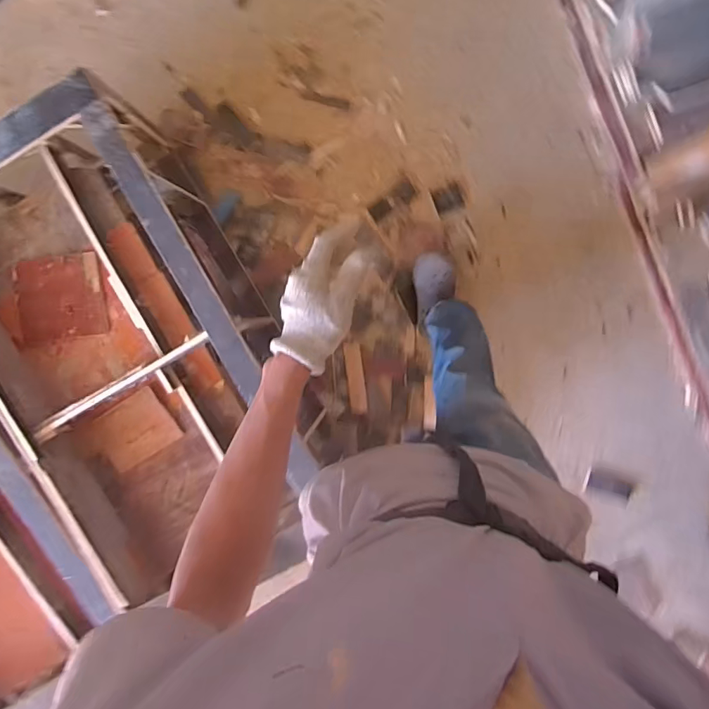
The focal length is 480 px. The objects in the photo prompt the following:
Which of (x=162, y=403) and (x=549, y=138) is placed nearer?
(x=162, y=403)

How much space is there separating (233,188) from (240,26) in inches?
20.08

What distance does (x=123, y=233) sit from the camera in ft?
4.021

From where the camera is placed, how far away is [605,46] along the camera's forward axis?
133.8 cm

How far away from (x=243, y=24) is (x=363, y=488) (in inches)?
61.97

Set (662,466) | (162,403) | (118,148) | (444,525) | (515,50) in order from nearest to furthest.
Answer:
(444,525)
(118,148)
(162,403)
(515,50)
(662,466)

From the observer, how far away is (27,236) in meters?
1.268

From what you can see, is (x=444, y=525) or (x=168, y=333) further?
(x=168, y=333)

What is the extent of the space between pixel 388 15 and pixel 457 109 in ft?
1.137

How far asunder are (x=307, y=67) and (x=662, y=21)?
1.040 metres

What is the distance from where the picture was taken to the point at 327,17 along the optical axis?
1469mm

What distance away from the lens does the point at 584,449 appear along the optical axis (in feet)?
5.302

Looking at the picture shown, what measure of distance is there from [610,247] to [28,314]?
171.2 cm

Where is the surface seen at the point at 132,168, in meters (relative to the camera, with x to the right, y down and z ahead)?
(-0.488, -0.409, 1.061)

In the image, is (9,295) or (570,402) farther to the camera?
(570,402)

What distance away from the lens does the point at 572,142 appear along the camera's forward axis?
1.483 metres

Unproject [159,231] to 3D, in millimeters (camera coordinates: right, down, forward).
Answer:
(-436, -276, 1079)

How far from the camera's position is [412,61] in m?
1.497

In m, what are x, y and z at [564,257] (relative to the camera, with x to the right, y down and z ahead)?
(0.671, -0.311, 1.544)

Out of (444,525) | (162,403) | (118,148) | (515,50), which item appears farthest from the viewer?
(515,50)

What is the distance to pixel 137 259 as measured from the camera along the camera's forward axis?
1240mm

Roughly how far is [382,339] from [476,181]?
576 mm

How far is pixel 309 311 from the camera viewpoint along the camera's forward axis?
50.0cm
